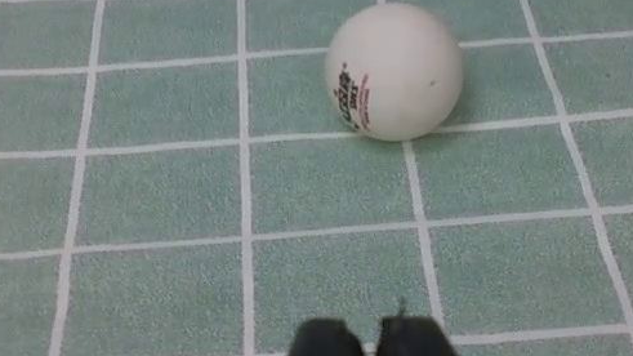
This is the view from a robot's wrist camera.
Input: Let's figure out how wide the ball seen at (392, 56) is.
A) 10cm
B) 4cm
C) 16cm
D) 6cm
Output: B
